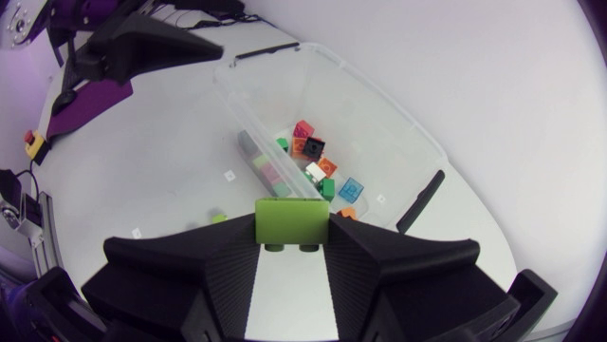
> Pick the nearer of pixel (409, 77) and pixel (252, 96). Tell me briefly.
Closer: pixel (252, 96)
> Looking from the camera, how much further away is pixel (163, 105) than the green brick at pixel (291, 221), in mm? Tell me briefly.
Roughly 340 mm farther from the camera.
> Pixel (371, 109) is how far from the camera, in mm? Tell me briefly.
Close to 293 mm.
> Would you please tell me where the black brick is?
The black brick is in the clear plastic bin, among other colourful bricks.
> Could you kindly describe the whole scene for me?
A wrist or gripper camera looks down at a white table, with dark gripper fingers holding a green block in the foreground. Beyond it is a clear plastic container with small colourful pieces inside. Another dark gripper-like device is visible at the upper left, along with some cables and equipment.
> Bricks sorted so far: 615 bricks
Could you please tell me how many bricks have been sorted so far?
615 bricks
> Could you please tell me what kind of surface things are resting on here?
They are resting on a smooth, white tabletop.
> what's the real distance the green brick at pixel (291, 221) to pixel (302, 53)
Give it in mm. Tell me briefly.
approx 301 mm
